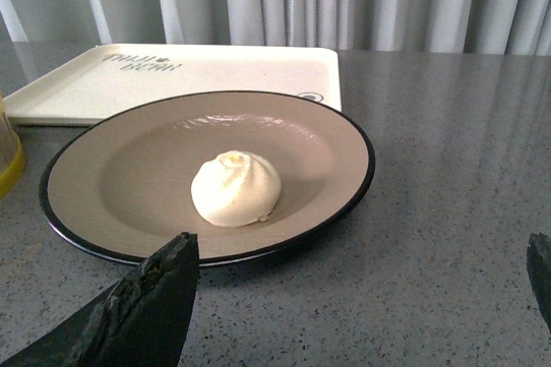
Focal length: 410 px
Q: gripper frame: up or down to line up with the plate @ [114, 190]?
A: Down.
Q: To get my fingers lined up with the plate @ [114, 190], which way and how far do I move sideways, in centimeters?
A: Left by 15.3 centimeters.
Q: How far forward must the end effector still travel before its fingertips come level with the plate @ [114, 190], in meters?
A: 0.153 meters.
